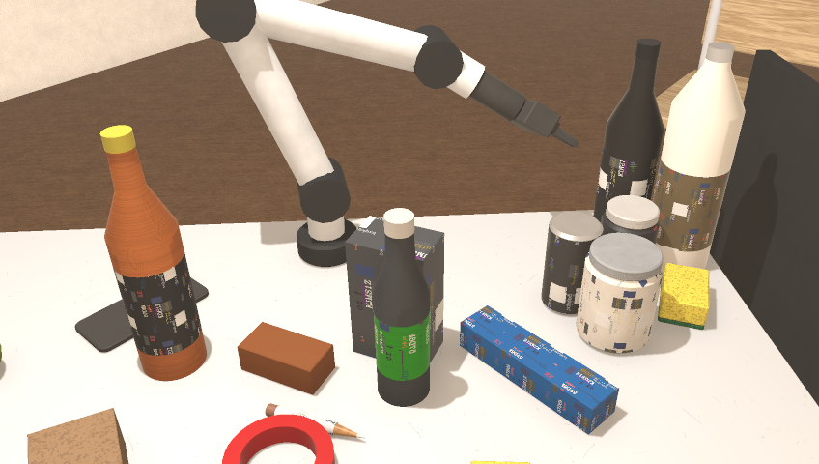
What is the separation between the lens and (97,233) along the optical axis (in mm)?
1110

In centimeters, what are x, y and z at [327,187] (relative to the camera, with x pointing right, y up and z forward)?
(-11.0, 6.0, 96.1)

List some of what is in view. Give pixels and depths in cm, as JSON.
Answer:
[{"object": "bottle", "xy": [402, 316], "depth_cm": 72.6}]

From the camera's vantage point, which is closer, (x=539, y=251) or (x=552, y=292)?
(x=552, y=292)

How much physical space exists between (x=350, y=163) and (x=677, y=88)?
46.41 inches

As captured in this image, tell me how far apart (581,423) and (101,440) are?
0.486 metres

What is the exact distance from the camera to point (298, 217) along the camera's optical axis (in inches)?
92.01

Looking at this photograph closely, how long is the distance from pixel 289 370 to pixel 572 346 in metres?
0.343

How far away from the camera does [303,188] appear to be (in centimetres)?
96.6

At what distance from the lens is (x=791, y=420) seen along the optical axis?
771 millimetres

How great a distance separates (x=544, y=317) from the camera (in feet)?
3.026

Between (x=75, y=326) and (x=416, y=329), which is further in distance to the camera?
(x=75, y=326)

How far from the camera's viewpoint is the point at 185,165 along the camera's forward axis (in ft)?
8.725

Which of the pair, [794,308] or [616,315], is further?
[794,308]

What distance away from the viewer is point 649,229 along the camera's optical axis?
3.009ft

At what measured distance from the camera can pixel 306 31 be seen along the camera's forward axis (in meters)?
0.880

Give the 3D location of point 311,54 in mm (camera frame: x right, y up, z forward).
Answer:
(-509, 919, 3701)

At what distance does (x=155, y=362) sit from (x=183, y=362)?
1.21 inches
